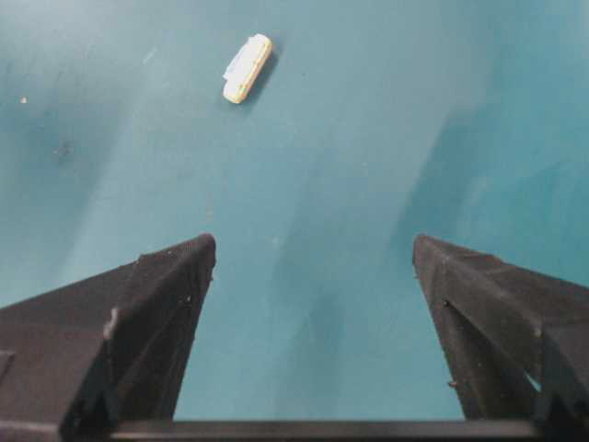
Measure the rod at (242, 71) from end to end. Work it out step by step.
Real size ~ 2.5 cm
Edges: (226, 100), (263, 35)
Size in the image = sqrt((263 - 226)**2 + (100 - 35)**2) = 75 px
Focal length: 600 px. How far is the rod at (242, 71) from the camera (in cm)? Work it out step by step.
Depth = focal length * real size / size in the image = 600 * 2.5 / 75 = 20.0 cm
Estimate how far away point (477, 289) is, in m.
0.11
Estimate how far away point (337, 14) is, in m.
0.21
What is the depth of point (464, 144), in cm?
20.8
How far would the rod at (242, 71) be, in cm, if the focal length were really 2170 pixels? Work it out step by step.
Depth = focal length * real size / size in the image = 2170 * 2.5 / 75 = 72.3 cm
